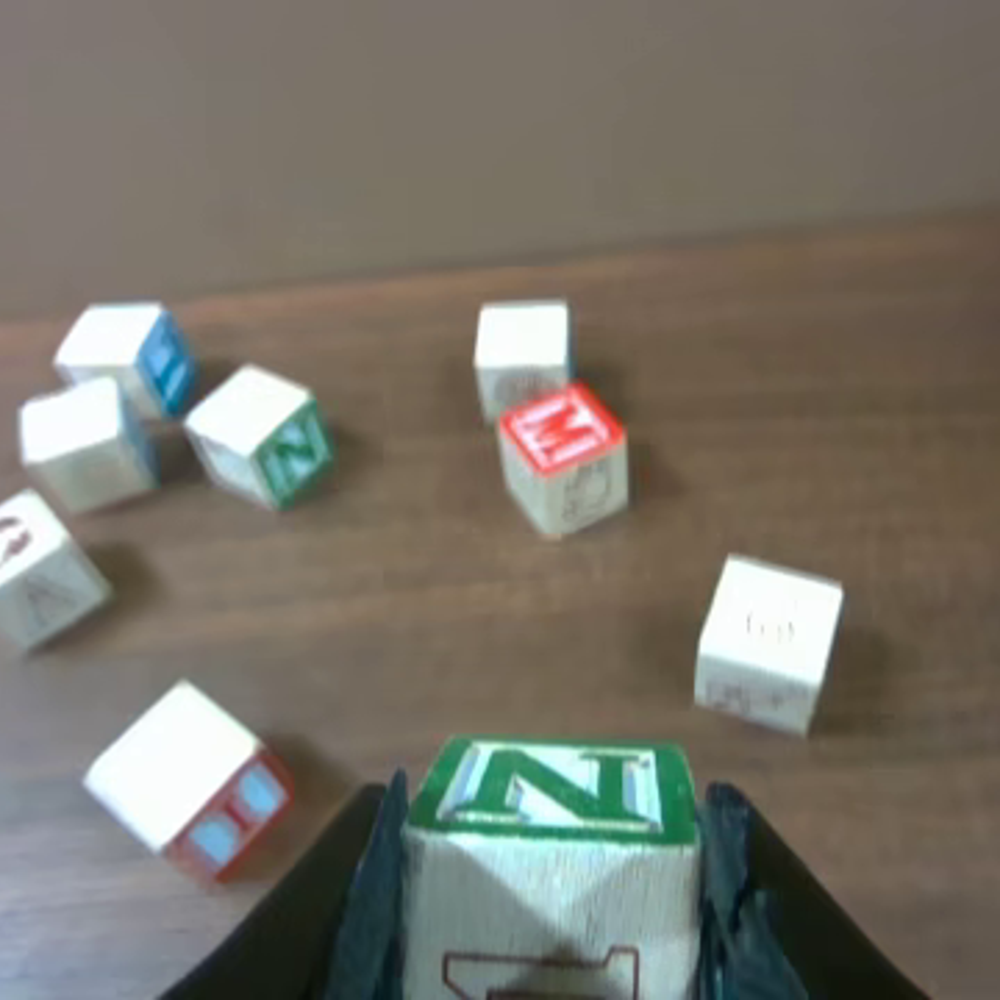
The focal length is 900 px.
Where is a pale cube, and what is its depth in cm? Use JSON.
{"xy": [773, 609], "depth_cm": 22.9}
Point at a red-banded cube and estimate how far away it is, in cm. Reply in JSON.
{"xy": [565, 445], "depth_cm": 27.3}
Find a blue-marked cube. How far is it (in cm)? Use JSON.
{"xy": [126, 343], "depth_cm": 32.1}
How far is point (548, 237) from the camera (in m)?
0.39
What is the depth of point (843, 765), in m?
0.23
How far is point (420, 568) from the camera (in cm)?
28.4
